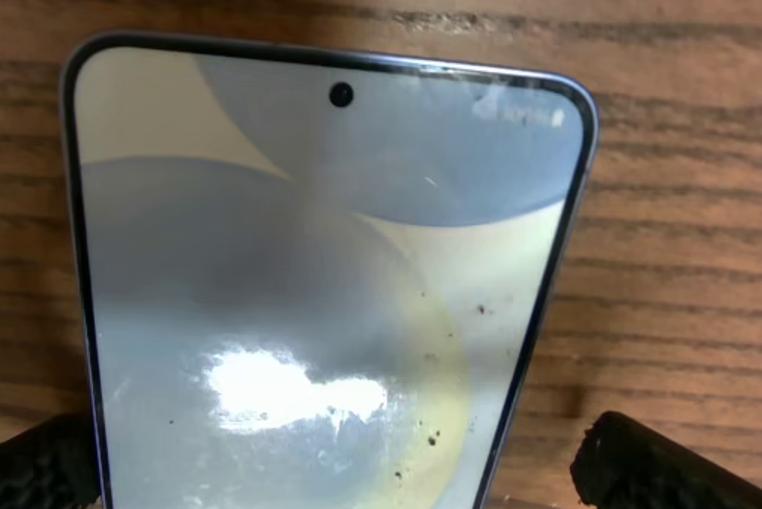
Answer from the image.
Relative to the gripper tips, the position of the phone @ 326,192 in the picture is higher.
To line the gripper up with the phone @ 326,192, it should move 0.002 meters to the right and 0.049 meters up.
